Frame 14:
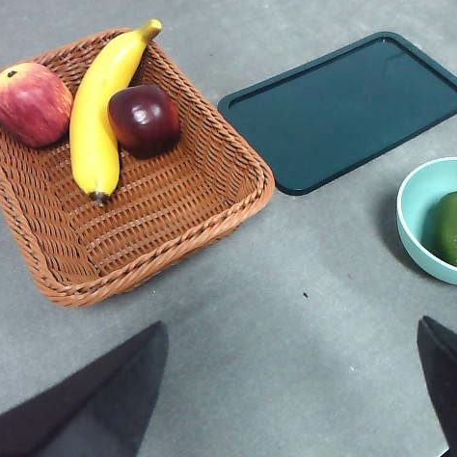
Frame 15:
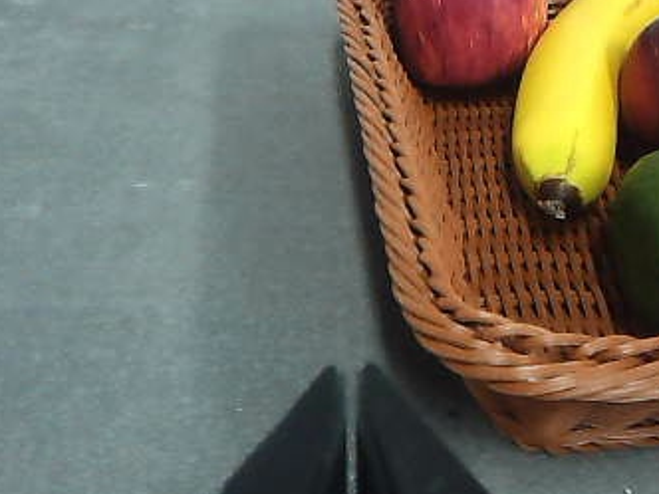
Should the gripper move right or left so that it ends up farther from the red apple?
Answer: left
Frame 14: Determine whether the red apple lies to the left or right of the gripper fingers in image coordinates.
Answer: left
